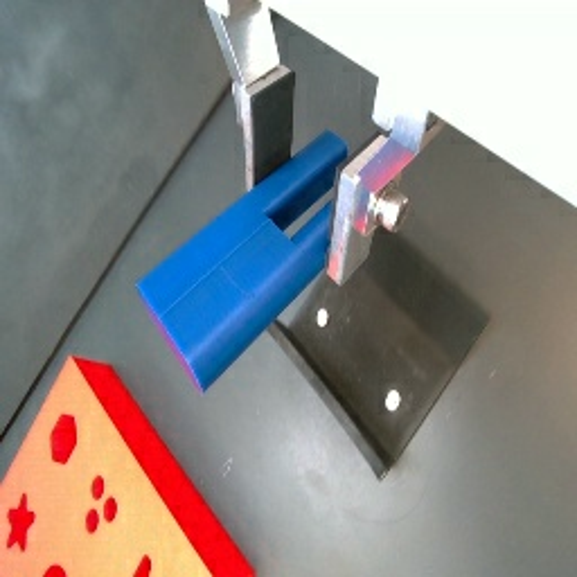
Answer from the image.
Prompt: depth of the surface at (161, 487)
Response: It's 29 centimetres away.

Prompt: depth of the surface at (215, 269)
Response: It's 13 centimetres away.

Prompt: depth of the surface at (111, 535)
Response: It's 29 centimetres away.

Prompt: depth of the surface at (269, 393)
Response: It's 32 centimetres away.

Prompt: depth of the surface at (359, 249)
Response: It's 13 centimetres away.

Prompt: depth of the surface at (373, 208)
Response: It's 11 centimetres away.

